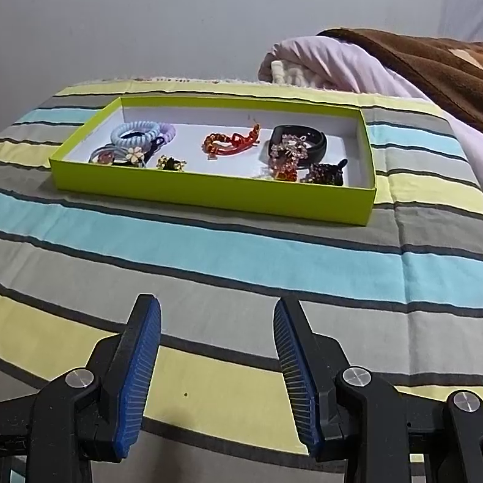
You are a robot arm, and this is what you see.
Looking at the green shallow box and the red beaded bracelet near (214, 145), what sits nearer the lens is the green shallow box.
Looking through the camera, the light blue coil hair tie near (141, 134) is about 38 cm away.
